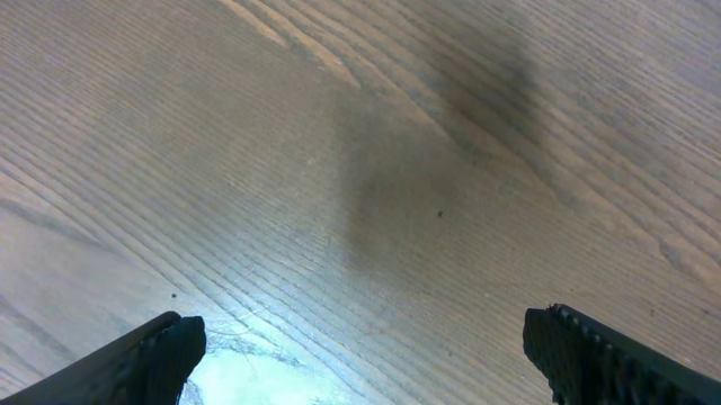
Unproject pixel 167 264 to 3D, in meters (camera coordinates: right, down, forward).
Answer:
(-0.128, 0.040, 0.237)

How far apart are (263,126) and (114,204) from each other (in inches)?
4.35

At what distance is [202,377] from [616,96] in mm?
349

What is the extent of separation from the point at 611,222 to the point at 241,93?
0.900 ft

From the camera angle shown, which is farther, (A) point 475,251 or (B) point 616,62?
(B) point 616,62

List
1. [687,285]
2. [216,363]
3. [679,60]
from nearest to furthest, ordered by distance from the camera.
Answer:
[216,363]
[687,285]
[679,60]

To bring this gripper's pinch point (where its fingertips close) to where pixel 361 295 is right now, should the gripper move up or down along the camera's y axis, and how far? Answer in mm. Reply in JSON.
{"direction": "down", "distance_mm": 27}

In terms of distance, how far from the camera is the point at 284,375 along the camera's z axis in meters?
0.233

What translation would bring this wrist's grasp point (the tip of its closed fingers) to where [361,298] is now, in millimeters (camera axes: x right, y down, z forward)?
(-1, 29, 146)

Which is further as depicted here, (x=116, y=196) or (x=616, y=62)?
(x=616, y=62)

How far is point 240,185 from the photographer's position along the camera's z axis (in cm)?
24.6

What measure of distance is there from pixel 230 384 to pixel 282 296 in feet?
0.207

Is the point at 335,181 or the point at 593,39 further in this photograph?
the point at 593,39

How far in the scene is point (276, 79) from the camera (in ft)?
0.841

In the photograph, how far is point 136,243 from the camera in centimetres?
23.8

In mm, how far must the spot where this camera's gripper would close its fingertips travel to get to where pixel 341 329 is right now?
151

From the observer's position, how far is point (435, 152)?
256 millimetres

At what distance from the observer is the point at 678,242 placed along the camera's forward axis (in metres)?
0.256

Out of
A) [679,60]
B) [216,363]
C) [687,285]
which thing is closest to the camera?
[216,363]

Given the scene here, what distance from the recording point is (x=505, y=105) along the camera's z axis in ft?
0.862

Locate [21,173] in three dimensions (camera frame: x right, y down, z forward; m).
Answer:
(-0.226, -0.019, 0.240)

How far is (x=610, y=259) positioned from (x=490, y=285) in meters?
0.088

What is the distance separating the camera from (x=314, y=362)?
0.235 metres

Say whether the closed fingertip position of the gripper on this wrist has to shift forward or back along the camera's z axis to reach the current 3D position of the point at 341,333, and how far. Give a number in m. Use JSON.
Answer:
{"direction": "forward", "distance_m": 0.142}

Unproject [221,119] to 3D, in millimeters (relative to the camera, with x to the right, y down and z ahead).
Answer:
(-98, -57, 251)

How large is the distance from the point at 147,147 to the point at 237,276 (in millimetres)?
107

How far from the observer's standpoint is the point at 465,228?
9.86 inches
